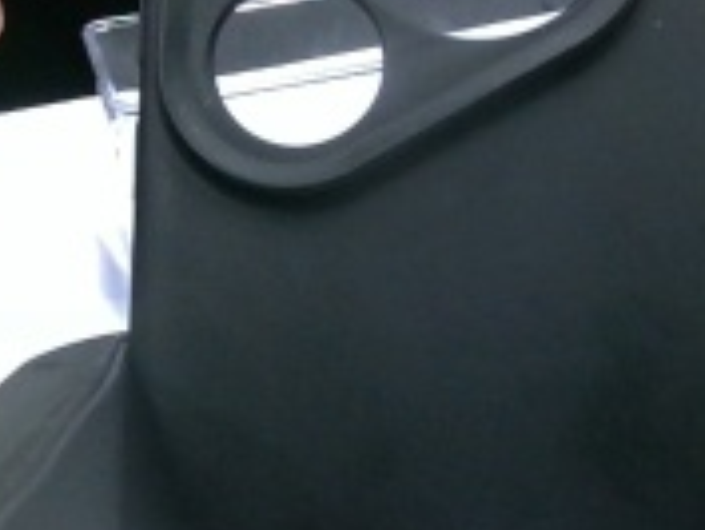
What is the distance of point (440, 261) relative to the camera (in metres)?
0.077

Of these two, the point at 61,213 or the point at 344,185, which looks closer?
the point at 344,185

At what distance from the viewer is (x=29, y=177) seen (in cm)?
43.0

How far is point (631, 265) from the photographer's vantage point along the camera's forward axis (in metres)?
0.077

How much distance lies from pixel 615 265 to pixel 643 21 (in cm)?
2.3

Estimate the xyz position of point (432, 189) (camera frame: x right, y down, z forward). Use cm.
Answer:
(0.7, -0.7, 7.7)

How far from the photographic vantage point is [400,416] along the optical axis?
0.254 ft

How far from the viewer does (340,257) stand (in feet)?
0.255

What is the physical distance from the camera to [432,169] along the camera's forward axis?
0.253 feet

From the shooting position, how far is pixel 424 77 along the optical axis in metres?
0.078

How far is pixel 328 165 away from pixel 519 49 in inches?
0.79

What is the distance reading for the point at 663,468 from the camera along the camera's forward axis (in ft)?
0.251

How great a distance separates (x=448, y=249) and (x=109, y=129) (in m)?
0.423

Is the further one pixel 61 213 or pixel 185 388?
pixel 61 213

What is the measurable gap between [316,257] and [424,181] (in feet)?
0.038

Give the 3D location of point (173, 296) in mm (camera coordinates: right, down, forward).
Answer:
(-16, 3, 79)

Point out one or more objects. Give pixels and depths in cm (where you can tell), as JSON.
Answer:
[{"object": "clear plastic tray", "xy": [356, 29]}, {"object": "black phone case", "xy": [495, 404], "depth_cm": 7.7}]
